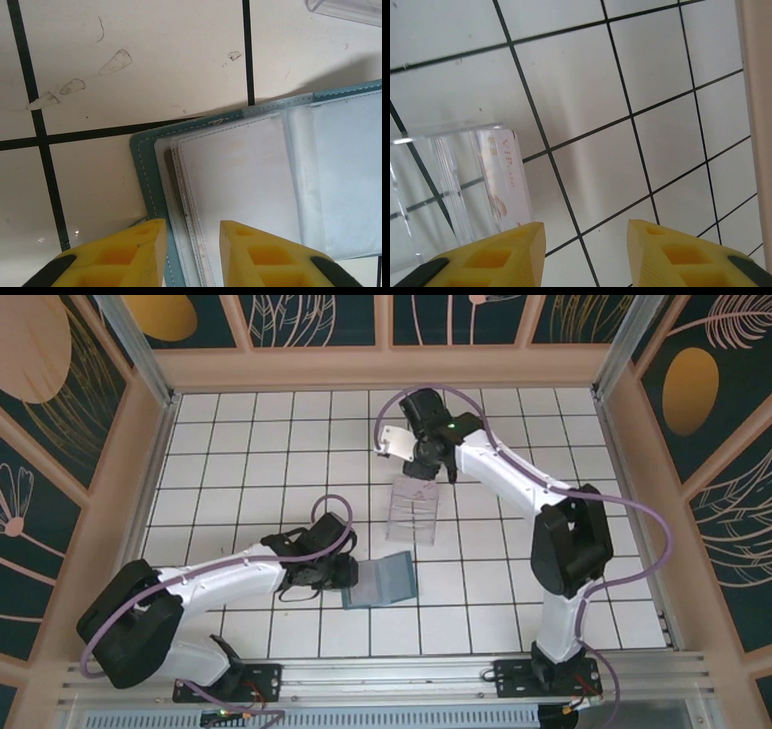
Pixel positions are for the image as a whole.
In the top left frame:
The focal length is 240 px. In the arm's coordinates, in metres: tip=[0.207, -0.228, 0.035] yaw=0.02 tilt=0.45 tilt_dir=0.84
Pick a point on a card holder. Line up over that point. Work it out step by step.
Card holder: at (238, 179)
Going straight down, the gripper lands at: (179, 210)
Gap right in the image ≈ 0.030 m
Gap up in the image ≈ 0.013 m
Image right, in the arm's axes = (cos(yaw), sin(yaw)) = (cos(0.02), sin(0.02)) = (1.000, 0.020)
Image up, in the arm's axes = (-sin(yaw), cos(yaw)) = (-0.020, 1.000)
Move = gap right · image right + gap up · image up = 0.030 · (1.000, 0.020) + 0.013 · (-0.020, 1.000) = (0.030, 0.014) m
Goal = tip + move = (0.207, -0.228) + (0.030, 0.014) = (0.237, -0.214) m
Distance to move = √(0.030² + 0.014²) = 0.033 m
Already lined up (within 0.02 m)? 0.033 ≥ 0.02, so no
